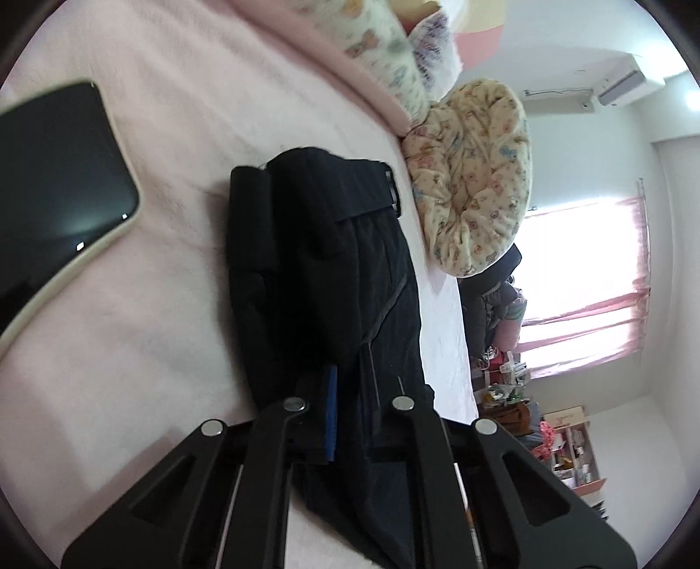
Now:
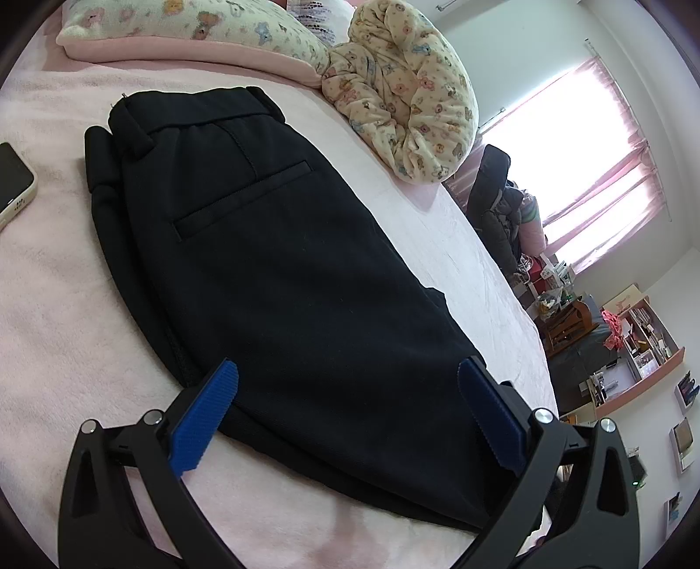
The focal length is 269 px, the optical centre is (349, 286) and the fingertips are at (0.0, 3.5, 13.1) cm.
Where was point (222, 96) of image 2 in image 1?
[370, 175]
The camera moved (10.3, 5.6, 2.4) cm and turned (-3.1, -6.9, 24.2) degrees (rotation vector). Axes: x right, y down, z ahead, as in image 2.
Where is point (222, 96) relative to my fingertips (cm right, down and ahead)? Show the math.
Same point in image 1: (370, 175)
Lens distortion: too large to triangulate
Estimated depth ~ 16.0 cm
Right of the camera ~ -10.3 cm
Down from the camera ~ -15.4 cm
Offset = (right, down, depth) - fingertips = (-10.3, -15.4, 16.0) - (0.0, 3.5, 13.1) = (-10.3, -18.9, 2.9) cm
Between the fingers? no
